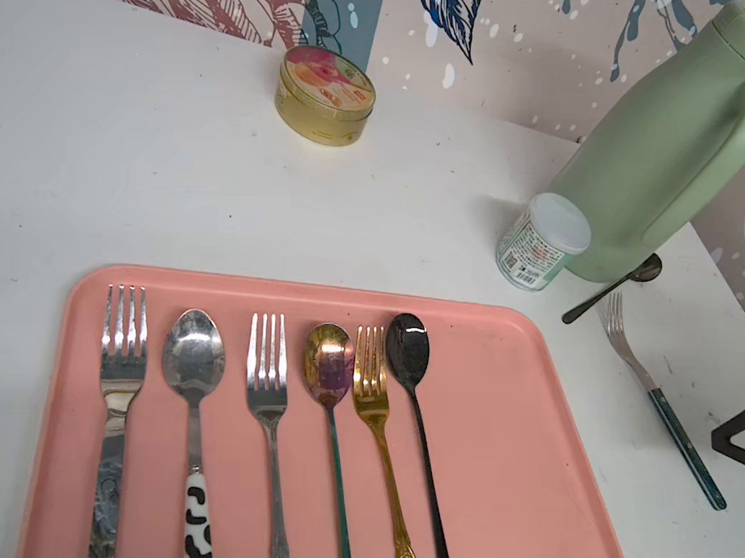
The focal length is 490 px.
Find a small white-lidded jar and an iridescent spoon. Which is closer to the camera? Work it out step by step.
Small white-lidded jar: at (548, 235), depth ≈ 45.4 cm
Iridescent spoon: at (327, 367), depth ≈ 33.8 cm
Compare the depths: 33.8 < 45.4
Answer: iridescent spoon
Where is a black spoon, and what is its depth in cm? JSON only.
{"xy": [409, 343], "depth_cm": 37.5}
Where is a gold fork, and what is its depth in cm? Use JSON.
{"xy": [370, 375], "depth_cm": 36.7}
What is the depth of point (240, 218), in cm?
40.6
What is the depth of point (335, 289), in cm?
39.2
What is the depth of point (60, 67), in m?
0.413
